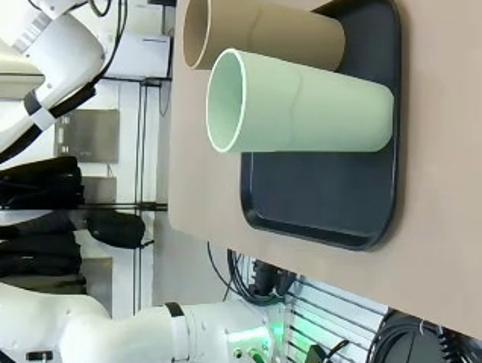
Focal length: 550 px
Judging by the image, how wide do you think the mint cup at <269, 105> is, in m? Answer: 0.073 m
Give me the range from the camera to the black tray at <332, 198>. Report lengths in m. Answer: 0.589 m
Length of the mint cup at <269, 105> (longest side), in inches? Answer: 6.7 in
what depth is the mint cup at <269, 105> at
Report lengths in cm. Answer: 41.9 cm
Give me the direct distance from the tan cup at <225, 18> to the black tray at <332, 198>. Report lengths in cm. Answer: 22.2 cm
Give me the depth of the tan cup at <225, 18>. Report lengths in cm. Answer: 48.1 cm
